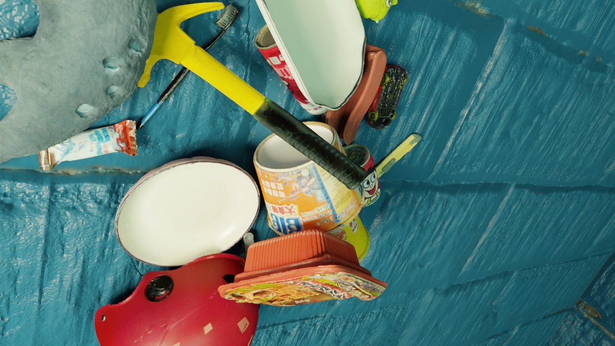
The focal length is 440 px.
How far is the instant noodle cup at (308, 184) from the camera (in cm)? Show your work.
Edge pixels: (303, 122), (339, 225)
True size parallel to the image plane ≈ 15.6 cm
Size in the image = √((339 - 303)² + (225 - 122)²) = 109 px
Distance from the camera = focal length × true size / size in the image = 440 × 15.6 / 109 = 63.0 cm
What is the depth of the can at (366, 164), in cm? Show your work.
Edge pixels: (354, 143), (373, 203)
True size parallel to the image plane ≈ 10.5 cm
Size in the image = √((373 - 354)² + (203 - 143)²) = 63 px
Distance from the camera = focal length × true size / size in the image = 440 × 10.5 / 63 = 73.3 cm
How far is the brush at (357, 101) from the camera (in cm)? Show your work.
Edge pixels: (384, 49), (339, 137)
True size parallel to the image plane ≈ 14.4 cm
Size in the image = √((384 - 339)² + (137 - 49)²) = 99 px
Distance from the camera = focal length × true size / size in the image = 440 × 14.4 / 99 = 64.0 cm
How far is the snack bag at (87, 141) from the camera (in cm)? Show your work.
Edge pixels: (38, 153), (135, 136)
True size parallel to the image plane ≈ 11.3 cm
Size in the image = √((135 - 38)² + (153 - 136)²) = 98 px
Distance from the camera = focal length × true size / size in the image = 440 × 11.3 / 98 = 50.7 cm
